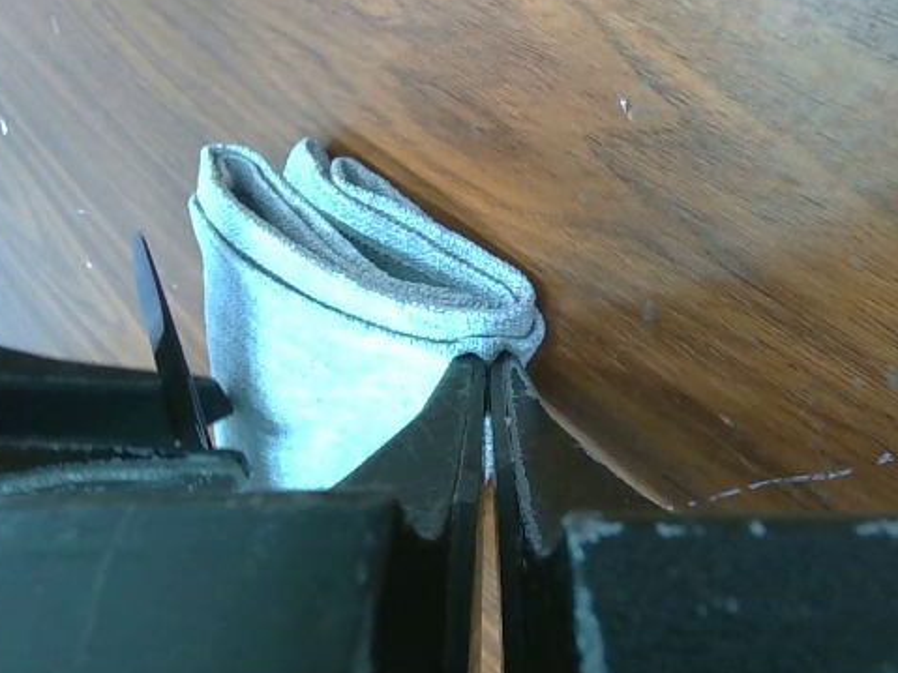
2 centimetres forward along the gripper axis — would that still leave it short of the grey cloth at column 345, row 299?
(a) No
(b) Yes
(a)

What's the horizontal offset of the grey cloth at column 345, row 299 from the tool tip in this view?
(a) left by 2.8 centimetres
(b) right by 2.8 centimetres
(a)

